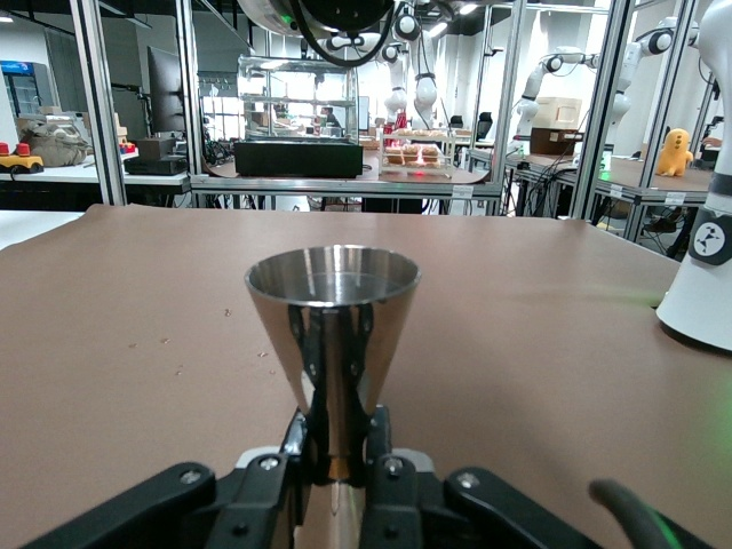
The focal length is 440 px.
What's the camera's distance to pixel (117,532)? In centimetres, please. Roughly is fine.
The depth is 9cm.
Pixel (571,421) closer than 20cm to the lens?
no
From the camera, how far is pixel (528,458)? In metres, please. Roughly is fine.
Maybe 0.33m.
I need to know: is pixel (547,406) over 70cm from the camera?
no
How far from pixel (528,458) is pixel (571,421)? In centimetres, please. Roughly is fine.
I get 7cm.
